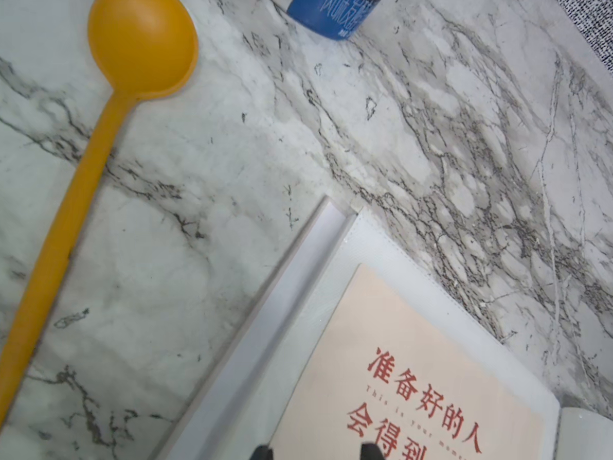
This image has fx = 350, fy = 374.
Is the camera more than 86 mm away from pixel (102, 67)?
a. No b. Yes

b

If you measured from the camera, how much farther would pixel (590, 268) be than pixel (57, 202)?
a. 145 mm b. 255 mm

a

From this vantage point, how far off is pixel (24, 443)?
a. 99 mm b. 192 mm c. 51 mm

a

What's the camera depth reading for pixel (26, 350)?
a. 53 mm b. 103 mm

b

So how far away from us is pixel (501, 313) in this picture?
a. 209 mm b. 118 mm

a

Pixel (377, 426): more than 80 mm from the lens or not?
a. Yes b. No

a

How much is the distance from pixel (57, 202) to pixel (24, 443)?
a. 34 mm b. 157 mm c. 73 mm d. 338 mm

c

